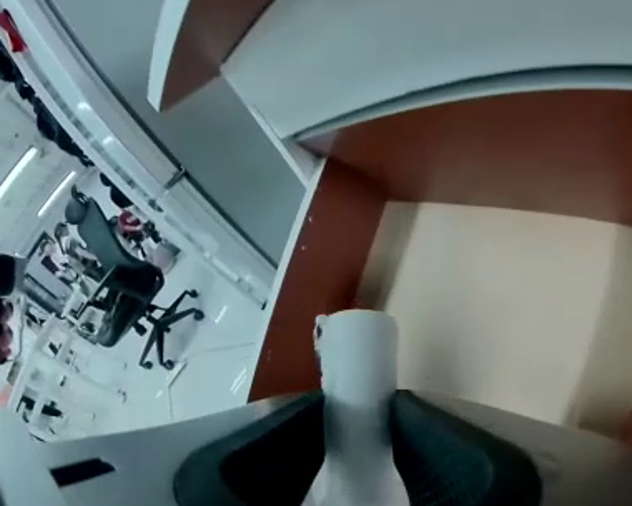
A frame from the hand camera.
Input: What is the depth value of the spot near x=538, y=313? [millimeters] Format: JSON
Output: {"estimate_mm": 153}
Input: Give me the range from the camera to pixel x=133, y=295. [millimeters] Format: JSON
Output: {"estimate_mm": 844}
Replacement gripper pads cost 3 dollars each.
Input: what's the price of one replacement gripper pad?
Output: 3 dollars
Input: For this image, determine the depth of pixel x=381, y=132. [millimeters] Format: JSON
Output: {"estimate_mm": 157}
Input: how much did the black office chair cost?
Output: Can't tell from the photo.
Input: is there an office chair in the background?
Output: Yes, on the left.
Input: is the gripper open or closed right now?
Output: It's partly closed, with its fingers around a white cylindrical object.
